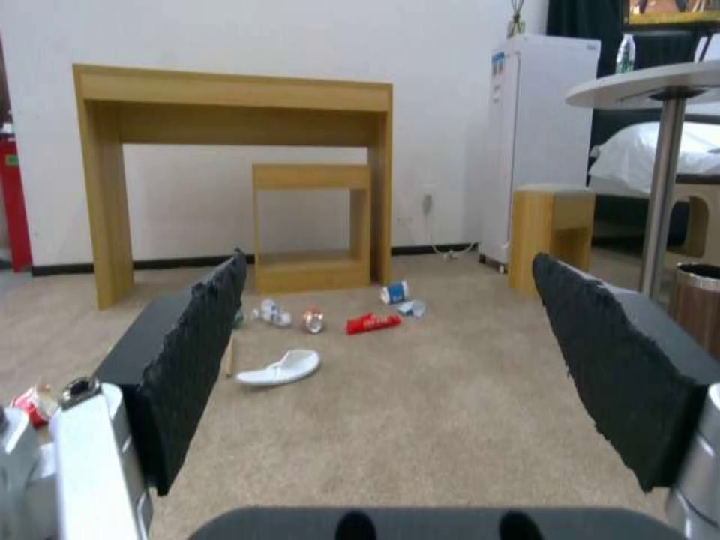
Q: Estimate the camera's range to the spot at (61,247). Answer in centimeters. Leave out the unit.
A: 199.9
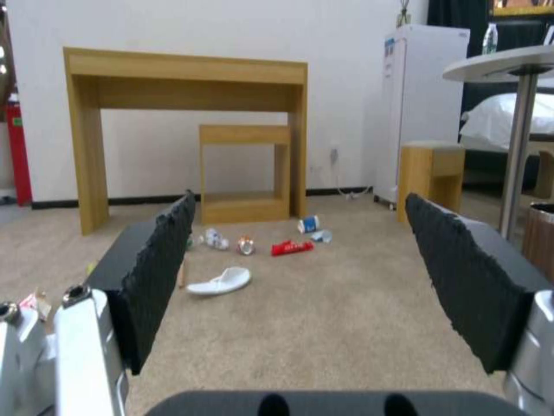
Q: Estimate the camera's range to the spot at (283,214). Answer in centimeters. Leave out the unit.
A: 186.7
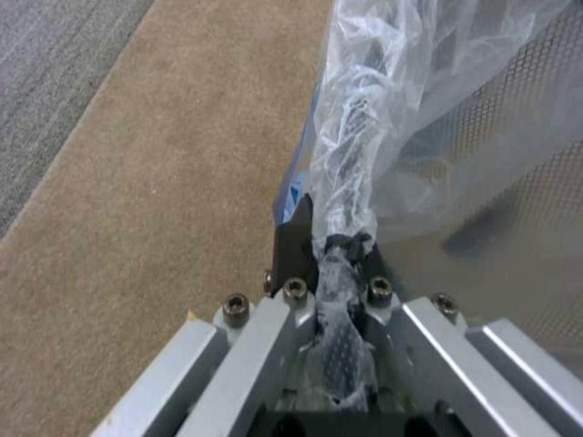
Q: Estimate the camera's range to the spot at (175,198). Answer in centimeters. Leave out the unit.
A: 40.2
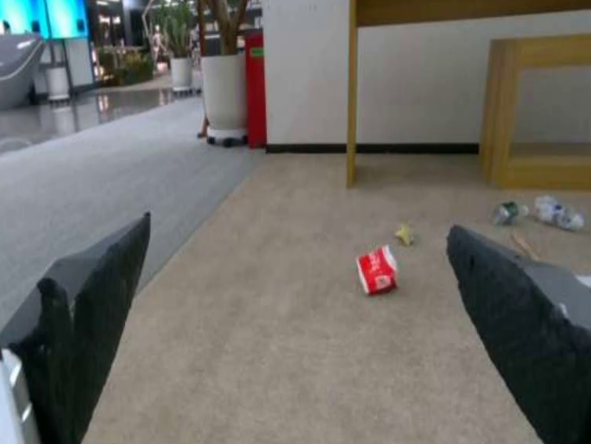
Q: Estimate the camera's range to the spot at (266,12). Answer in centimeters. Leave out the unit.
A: 226.6
